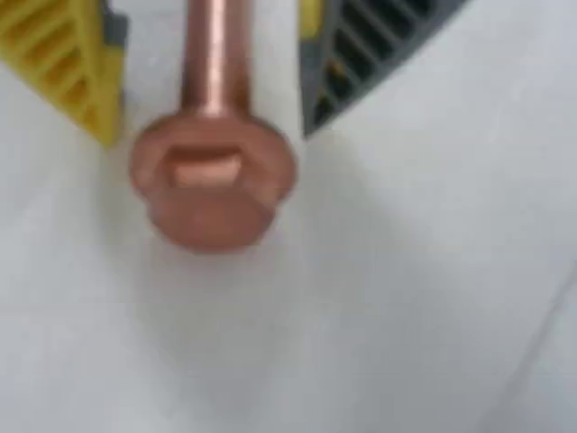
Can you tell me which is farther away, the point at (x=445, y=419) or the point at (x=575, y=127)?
the point at (x=445, y=419)
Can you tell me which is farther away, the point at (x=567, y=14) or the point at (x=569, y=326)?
the point at (x=569, y=326)
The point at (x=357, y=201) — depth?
13.1 centimeters
